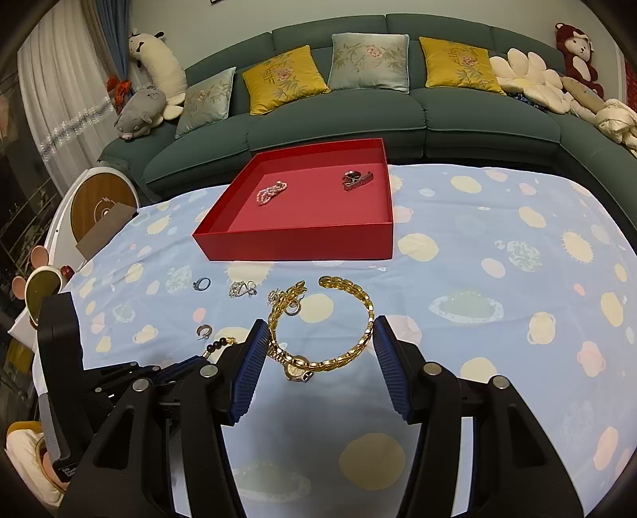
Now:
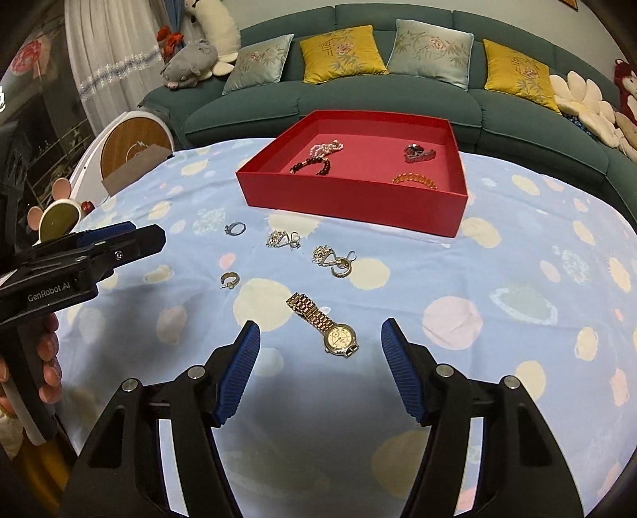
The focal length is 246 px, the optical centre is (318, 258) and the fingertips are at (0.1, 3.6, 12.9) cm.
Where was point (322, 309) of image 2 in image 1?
[280, 345]
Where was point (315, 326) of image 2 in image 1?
[277, 360]
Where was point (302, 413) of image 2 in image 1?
[276, 430]
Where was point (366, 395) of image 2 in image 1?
[325, 410]
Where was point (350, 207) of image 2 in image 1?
[295, 249]
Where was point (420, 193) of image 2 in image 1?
[350, 228]
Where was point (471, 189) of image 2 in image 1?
[409, 205]
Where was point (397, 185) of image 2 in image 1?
[329, 226]
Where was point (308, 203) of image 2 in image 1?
[259, 251]
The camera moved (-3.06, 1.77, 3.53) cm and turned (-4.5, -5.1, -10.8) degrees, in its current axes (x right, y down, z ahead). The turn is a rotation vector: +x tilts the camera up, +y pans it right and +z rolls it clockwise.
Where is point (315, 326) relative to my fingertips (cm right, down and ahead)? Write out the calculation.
In image 1: (277, 360)
Lens distortion: too large to triangulate
Depth by eye ~ 17.4 cm
Right of the camera = (x - centre x) * depth / focal length = (315 - 318) * 17.4 / 246 = -0.2 cm
Down from the camera = (y - centre y) * depth / focal length = (326 - 258) * 17.4 / 246 = 4.8 cm
Offset = (right, down, depth) - fingertips = (-0.2, 4.8, 17.4) - (0.1, 3.6, 12.9) = (-0.3, 1.2, 4.5) cm
Between the fingers? no
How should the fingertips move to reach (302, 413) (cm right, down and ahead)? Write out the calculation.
In image 1: (276, 430)
Lens distortion: too large to triangulate
Depth by eye ~ 13.3 cm
Right of the camera ~ -1.0 cm
Down from the camera ~ 9.8 cm
Offset = (right, down, depth) - fingertips = (-1.0, 9.8, 13.3) - (0.1, 3.6, 12.9) = (-1.1, 6.2, 0.4) cm
Between the fingers? no
